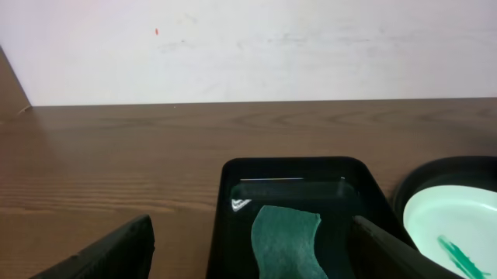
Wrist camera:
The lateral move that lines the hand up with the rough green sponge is 0.036 m to the right.
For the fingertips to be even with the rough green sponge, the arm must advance 0.122 m.
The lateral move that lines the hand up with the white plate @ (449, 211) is 0.238 m to the right.
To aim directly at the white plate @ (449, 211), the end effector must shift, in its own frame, down.
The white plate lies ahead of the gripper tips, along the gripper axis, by 0.160 m.
